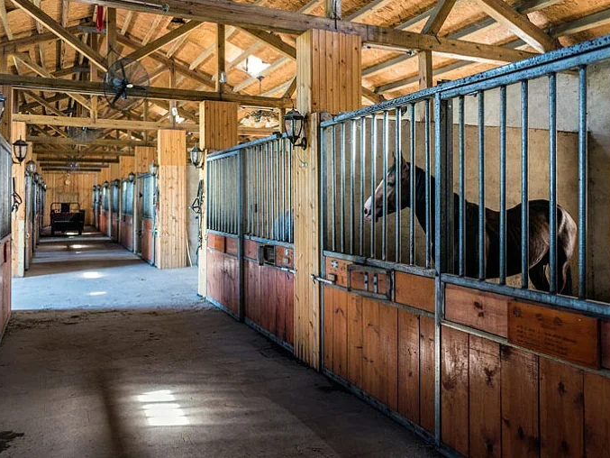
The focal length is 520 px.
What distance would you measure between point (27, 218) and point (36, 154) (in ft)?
33.9

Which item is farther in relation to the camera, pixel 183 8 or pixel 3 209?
pixel 3 209

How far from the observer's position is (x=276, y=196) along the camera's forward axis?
183 inches

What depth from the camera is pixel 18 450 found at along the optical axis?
8.01 feet

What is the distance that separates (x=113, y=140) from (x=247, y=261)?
388 inches

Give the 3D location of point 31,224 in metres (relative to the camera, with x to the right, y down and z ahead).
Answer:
(-5.70, -0.08, 10.72)

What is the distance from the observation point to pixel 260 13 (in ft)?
12.2

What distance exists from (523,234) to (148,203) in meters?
9.71

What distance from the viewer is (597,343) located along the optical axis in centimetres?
173

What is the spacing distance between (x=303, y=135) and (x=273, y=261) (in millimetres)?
1289

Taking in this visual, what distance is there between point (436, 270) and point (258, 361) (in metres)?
1.96

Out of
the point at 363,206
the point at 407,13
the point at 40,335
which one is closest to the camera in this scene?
the point at 363,206

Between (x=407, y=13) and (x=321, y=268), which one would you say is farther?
(x=407, y=13)

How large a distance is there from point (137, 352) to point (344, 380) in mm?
1810

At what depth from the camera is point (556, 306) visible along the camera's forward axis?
188cm

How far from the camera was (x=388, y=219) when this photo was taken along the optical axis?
3789mm

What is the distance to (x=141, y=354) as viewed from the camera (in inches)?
161

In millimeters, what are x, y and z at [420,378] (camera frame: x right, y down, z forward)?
(581, 752, 2630)

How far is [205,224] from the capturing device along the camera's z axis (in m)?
6.64

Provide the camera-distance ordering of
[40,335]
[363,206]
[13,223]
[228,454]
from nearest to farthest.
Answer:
[228,454], [363,206], [40,335], [13,223]

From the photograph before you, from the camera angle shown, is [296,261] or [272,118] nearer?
[296,261]

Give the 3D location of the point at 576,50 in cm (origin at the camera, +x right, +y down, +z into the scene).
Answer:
(93, -61, 180)

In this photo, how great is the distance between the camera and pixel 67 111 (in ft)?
46.2
